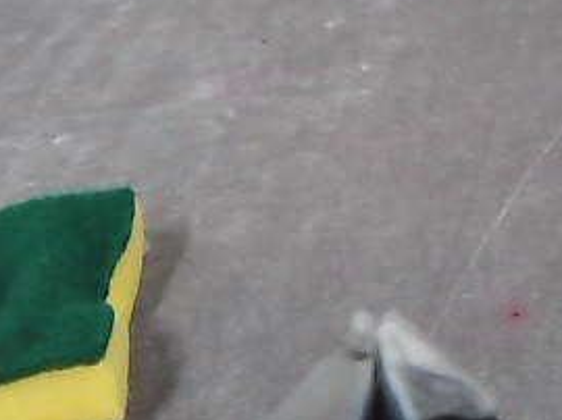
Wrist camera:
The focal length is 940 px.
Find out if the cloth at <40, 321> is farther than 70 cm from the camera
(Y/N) N
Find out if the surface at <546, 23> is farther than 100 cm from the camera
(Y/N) N
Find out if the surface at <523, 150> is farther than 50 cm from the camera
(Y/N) N
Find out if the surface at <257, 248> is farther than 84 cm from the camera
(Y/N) N
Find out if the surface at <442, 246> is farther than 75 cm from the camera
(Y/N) N
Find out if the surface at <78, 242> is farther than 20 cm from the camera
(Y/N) Y
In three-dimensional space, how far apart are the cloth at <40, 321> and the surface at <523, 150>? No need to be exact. about 20 cm
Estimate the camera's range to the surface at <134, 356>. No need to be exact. about 34 cm
